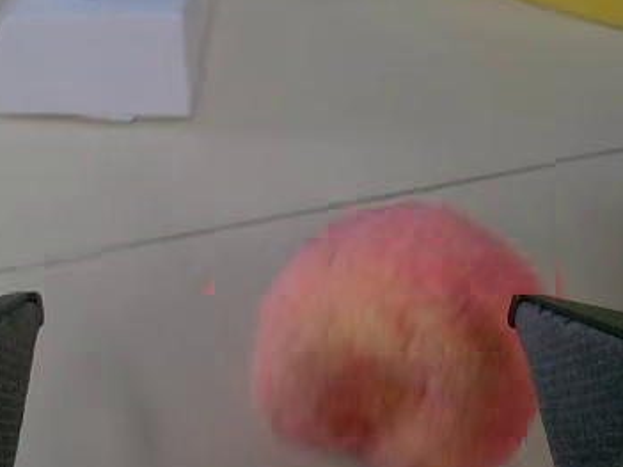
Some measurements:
Q1. Q: distance between the point at (283,398) and the peach at (396,341)?
[A] 3.1 inches [B] 1.2 inches [C] 1.9 inches
A1. [B] 1.2 inches

Q2. Depth reading at the point at (78,110)?
[A] 16.8 inches [B] 10.4 inches [C] 26.9 inches
A2. [B] 10.4 inches

Q3. Which is closest to the camera between the point at (208,221) and the point at (405,451)?
[A] the point at (208,221) [B] the point at (405,451)
A3. [B] the point at (405,451)

Q4. The point at (538,364) to the point at (208,221), how far?
[A] 2.6 inches [B] 5.7 inches [C] 12.4 inches [D] 1.2 inches
A4. [B] 5.7 inches

